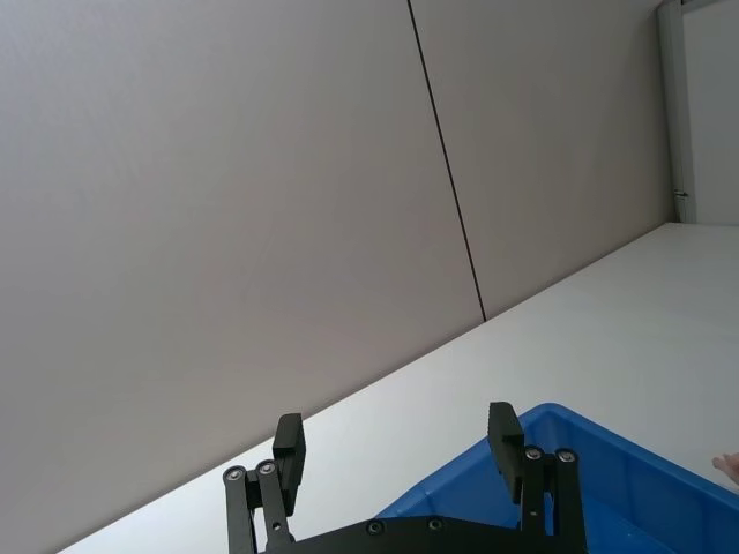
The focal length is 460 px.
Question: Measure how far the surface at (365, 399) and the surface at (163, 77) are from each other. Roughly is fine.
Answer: 41 centimetres

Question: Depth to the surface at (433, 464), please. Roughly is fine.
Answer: 42 centimetres

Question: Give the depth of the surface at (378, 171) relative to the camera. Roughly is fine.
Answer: 55 centimetres

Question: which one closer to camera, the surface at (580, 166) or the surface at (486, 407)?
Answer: the surface at (486, 407)

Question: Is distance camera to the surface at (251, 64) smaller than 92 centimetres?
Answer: yep

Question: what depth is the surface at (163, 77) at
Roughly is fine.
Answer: 43 centimetres

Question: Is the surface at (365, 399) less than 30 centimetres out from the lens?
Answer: nope

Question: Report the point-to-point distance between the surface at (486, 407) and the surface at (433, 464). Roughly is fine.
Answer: 9 centimetres

